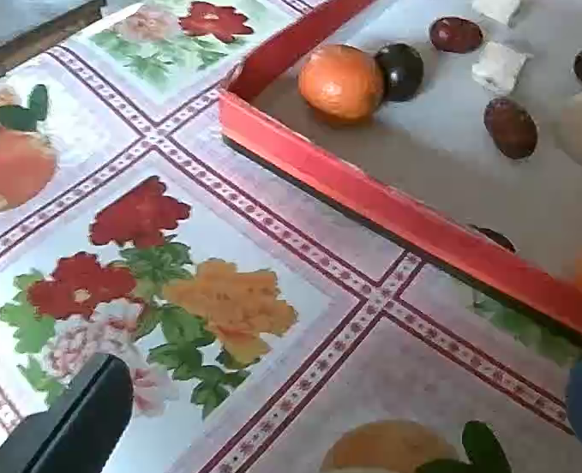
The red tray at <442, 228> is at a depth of 0.170 m.
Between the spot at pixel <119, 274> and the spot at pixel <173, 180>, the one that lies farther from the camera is the spot at pixel <173, 180>.
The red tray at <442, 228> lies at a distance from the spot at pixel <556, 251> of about 0.061 m.
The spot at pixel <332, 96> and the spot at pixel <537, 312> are 0.117 m apart.
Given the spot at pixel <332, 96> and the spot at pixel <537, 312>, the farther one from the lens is the spot at pixel <332, 96>.
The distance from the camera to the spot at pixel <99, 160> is 0.215 m.
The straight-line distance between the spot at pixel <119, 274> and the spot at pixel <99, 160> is 0.060 m.
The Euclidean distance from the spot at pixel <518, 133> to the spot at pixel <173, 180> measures 0.147 m.
